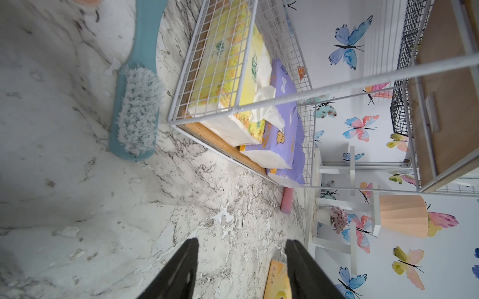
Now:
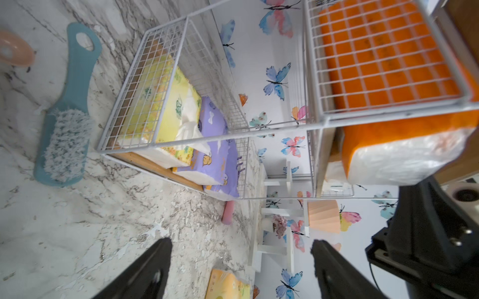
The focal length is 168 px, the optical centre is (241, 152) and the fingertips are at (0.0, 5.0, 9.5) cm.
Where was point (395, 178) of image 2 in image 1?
out of view
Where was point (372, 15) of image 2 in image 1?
out of view
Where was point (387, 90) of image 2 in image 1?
out of view
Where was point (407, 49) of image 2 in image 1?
out of view
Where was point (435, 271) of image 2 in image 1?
out of view
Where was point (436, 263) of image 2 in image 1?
out of view
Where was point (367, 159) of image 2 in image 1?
out of view
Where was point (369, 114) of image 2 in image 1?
out of view
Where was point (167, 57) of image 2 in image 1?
[241, 1]
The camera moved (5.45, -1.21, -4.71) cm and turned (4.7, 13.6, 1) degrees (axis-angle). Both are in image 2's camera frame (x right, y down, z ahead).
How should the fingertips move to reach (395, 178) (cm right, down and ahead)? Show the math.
Match in image 1: out of view, so can't triangulate
Depth ≈ 14.3 cm
Right of the camera = (x − centre x) × depth / focal length = (395 − 241) × 14.3 / 168 = 13.1 cm
Down from the camera = (y − centre y) × depth / focal length = (178 − 152) × 14.3 / 168 = 2.2 cm
Offset = (right, down, depth) − fingertips = (13.1, 2.2, 14.3) − (0.0, 5.0, 9.5) = (13.1, -2.8, 4.8) cm
Would closing now pinch that exact spot? no
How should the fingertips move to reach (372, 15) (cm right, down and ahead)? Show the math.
Match in image 1: out of view, so can't triangulate
Depth ≈ 14.2 cm
Right of the camera ≈ 11.1 cm
Down from the camera ≈ -10.9 cm
Offset = (right, down, depth) − fingertips = (11.1, -10.9, 14.2) − (0.0, 5.0, 9.5) = (11.1, -15.9, 4.7) cm
Would closing now pinch that exact spot? no
